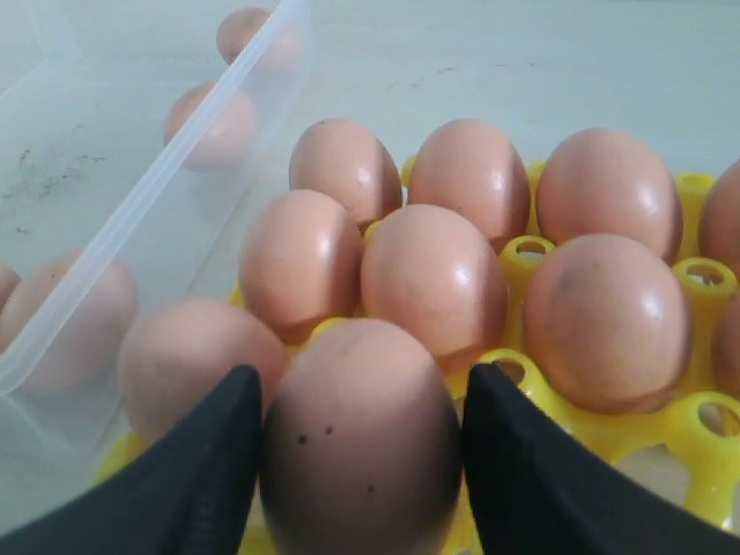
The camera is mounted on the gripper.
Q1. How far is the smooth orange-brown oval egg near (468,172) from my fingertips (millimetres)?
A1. It's 92mm.

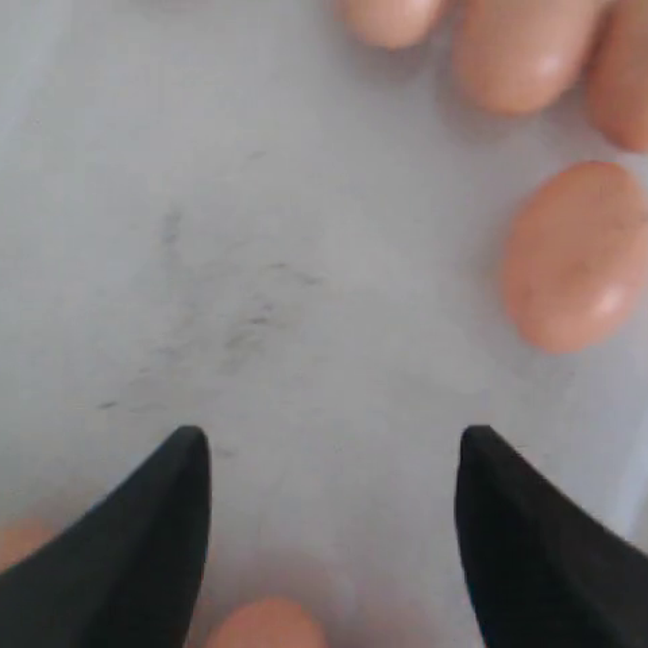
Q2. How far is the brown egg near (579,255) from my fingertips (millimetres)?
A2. It's 102mm.

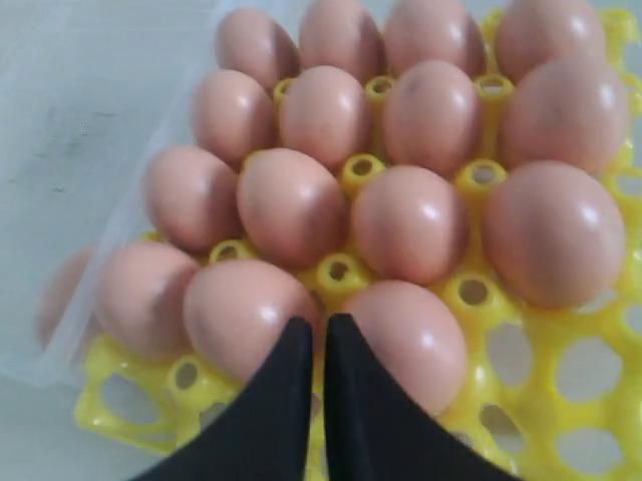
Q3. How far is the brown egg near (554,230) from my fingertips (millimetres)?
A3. It's 66mm.

